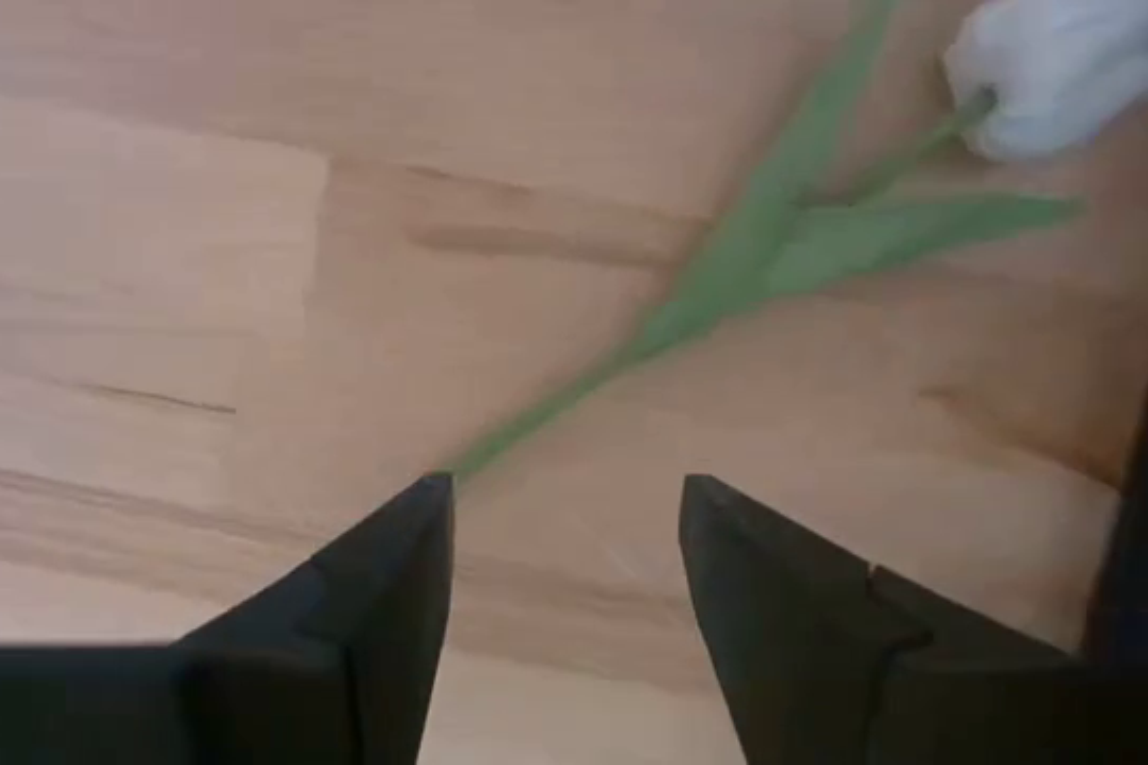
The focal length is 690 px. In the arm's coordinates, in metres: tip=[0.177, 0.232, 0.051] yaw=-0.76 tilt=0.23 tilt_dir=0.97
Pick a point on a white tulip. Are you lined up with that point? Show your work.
White tulip: at (1068, 56)
Going straight down, the gripper lands at: (555, 414)
Error right in the picture ≈ 0.108 m
Error up in the picture ≈ 0.082 m
Picture right, in the arm's axes = (cos(yaw), sin(yaw)) = (cos(-0.76), sin(-0.76)) = (0.725, -0.689)
Picture up, in the arm's axes = (-sin(yaw), cos(yaw)) = (0.689, 0.725)
Move = error right × picture right + error up × picture up = 0.108 × (0.725, -0.689) + 0.082 × (0.689, 0.725) = (0.135, -0.015) m
New position = tip + move = (0.177, 0.232) + (0.135, -0.015) = (0.312, 0.217) m
Length of the move = √(0.135² + (-0.015)²) = 0.136 m
Lined up (within 0.02 m)? 0.136 ≥ 0.02, so no
